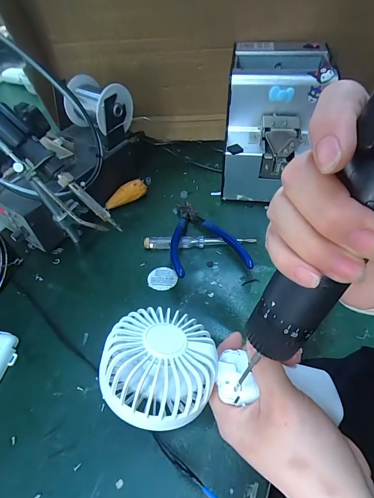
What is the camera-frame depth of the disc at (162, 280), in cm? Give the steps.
Edge pixels: (147, 279), (178, 279)
Physical size across the line of sight: about 3.6 cm
Size in the image = 178 - 147 = 31 px
Focal length: about 290 px
Depth = focal length * physical size / size in the image = 290 * 3.6 / 31 = 33.7 cm
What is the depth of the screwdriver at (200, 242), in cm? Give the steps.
Edge pixels: (144, 244), (256, 241)
Physical size across the line of sight: about 14.2 cm
Size in the image = sqrt((256 - 144)^2 + (244 - 241)^2) = 112 px
Depth = focal length * physical size / size in the image = 290 * 14.2 / 112 = 36.8 cm
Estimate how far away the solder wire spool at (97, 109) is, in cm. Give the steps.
Edge pixels: (64, 104), (133, 104)
Physical size across the line of sight: about 9.4 cm
Size in the image = 133 - 64 = 69 px
Depth = focal length * physical size / size in the image = 290 * 9.4 / 69 = 39.5 cm
